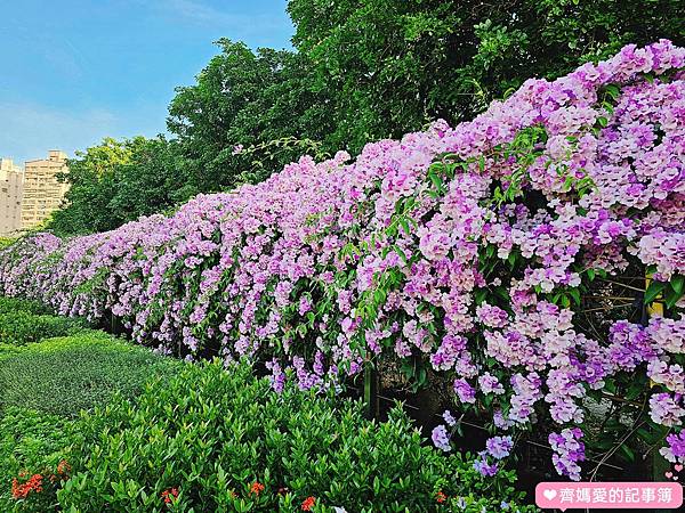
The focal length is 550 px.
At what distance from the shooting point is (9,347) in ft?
16.6

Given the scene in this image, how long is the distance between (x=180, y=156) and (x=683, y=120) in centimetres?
1527

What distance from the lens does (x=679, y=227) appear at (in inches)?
69.1

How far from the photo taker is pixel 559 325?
1826mm

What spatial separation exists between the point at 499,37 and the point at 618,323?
4443mm

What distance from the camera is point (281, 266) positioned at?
3.39 metres

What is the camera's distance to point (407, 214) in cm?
219

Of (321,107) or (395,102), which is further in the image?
(321,107)

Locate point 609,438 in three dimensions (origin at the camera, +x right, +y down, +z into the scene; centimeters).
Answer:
(94, 64, 193)

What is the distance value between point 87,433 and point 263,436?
67 cm

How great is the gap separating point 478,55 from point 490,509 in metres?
4.83

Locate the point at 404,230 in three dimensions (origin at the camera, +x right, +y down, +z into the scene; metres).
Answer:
(0.24, -0.10, 2.15)

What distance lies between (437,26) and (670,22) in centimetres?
229

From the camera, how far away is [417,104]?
23.2ft

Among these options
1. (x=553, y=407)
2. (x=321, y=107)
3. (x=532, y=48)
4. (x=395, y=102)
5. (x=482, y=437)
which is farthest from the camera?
(x=321, y=107)

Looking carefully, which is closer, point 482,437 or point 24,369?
point 482,437

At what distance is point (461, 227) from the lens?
197cm

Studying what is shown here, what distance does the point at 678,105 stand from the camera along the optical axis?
1797 mm

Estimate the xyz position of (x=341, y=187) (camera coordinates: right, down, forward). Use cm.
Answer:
(0, -37, 291)

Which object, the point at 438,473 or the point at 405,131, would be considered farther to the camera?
the point at 405,131

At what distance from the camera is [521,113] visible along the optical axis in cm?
206

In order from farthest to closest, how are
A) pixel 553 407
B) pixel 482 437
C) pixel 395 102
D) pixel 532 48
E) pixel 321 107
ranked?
pixel 321 107 → pixel 395 102 → pixel 532 48 → pixel 482 437 → pixel 553 407

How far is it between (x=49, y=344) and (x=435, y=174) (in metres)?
4.30
